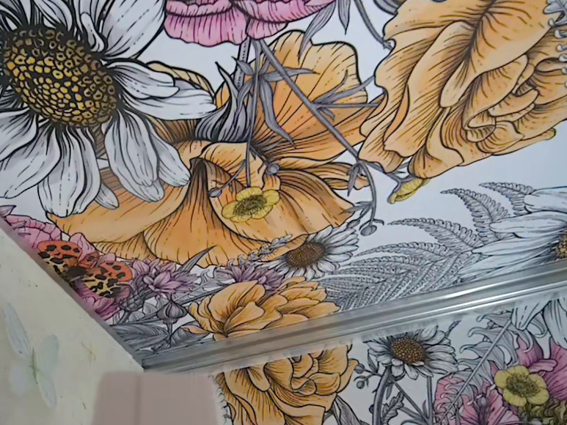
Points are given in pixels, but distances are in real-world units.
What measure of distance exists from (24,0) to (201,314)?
1.688 feet

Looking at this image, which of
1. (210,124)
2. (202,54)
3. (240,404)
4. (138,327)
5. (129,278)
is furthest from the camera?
(240,404)

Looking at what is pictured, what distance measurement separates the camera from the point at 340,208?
24.91 inches

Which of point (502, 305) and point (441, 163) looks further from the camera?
point (502, 305)

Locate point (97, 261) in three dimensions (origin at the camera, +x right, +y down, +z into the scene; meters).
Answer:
(-0.235, 0.056, 0.588)

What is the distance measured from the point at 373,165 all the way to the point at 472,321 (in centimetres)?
39.2

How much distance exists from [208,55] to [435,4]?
182mm

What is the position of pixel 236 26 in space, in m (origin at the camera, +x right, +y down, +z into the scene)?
(-0.041, -0.134, 0.410)

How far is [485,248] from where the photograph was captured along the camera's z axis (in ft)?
2.577

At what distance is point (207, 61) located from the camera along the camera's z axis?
42.5 centimetres

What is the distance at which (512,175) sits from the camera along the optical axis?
2.186ft

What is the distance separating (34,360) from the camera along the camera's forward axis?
1.455 ft

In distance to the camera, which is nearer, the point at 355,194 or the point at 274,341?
the point at 355,194

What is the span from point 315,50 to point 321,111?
6.5 cm

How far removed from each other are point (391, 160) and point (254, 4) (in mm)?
248

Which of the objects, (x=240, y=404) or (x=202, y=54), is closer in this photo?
(x=202, y=54)

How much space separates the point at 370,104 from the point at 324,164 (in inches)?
2.97

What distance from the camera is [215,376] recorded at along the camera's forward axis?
2.782 ft

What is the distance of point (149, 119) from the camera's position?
0.449m

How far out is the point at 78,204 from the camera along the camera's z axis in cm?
50.5

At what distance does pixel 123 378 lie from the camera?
3.22 inches

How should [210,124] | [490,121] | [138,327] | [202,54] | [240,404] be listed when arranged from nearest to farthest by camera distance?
[202,54], [210,124], [490,121], [138,327], [240,404]

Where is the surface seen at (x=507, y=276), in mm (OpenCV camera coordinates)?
(327, 100, 858)
